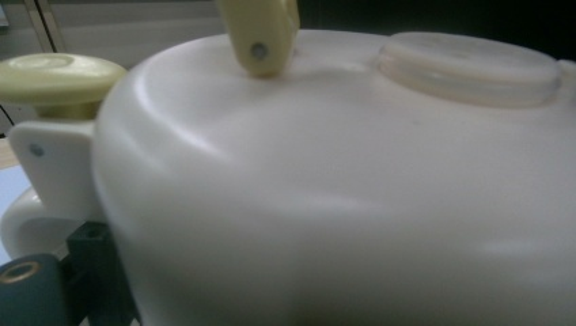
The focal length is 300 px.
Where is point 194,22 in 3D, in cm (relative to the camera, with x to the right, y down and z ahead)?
(-40.6, -61.4, 127.7)

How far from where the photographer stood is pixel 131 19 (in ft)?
3.764

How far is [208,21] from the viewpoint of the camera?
1.310 metres

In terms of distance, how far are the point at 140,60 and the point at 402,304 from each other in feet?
4.687

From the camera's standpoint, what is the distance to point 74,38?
1067mm

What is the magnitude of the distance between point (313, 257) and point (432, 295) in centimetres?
1.8

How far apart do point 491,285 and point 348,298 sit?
21 millimetres

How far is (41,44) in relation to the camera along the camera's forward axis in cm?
101.2

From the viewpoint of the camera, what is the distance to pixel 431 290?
0.043 m

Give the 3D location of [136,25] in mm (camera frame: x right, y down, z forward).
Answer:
(-605, -552, 1168)

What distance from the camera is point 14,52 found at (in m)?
0.972

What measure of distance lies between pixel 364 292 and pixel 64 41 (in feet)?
4.515

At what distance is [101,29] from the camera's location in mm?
1107

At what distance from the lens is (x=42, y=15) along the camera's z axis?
985 millimetres

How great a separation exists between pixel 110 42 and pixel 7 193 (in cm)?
119.9

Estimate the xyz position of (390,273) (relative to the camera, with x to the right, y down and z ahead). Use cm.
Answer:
(1.5, 1.6, 4.4)

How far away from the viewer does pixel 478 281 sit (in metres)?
0.043
